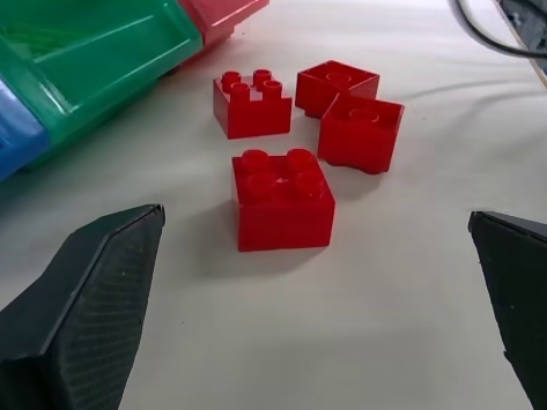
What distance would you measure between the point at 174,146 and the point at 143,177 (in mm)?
29

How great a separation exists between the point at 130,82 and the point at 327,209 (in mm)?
107

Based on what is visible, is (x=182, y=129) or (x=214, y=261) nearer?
(x=214, y=261)

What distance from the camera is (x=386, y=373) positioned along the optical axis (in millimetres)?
120

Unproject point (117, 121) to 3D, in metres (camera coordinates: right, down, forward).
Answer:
(-0.079, -0.042, 0.230)

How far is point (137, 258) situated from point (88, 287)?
0.020 metres

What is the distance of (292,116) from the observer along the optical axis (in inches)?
9.54

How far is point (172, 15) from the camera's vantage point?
23.6 cm

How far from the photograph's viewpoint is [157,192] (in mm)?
183

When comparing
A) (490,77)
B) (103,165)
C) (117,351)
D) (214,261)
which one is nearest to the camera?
(117,351)

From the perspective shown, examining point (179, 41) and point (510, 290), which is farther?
point (179, 41)

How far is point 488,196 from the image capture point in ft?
0.624

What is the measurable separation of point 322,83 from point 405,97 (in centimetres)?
7.1

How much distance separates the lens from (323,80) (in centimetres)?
24.7

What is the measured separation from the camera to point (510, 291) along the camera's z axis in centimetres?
8.6

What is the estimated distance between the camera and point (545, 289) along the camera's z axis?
0.074 metres

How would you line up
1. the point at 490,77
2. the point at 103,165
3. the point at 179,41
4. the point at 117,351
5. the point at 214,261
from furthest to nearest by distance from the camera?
1. the point at 490,77
2. the point at 179,41
3. the point at 103,165
4. the point at 214,261
5. the point at 117,351

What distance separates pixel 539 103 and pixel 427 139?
0.336 ft

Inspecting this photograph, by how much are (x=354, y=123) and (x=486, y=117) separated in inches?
4.29

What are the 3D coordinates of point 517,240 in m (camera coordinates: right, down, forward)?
(0.045, 0.007, 0.083)

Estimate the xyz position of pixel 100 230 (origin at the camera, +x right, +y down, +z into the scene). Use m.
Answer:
(-0.030, 0.004, 0.080)

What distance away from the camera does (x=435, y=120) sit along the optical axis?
0.814ft
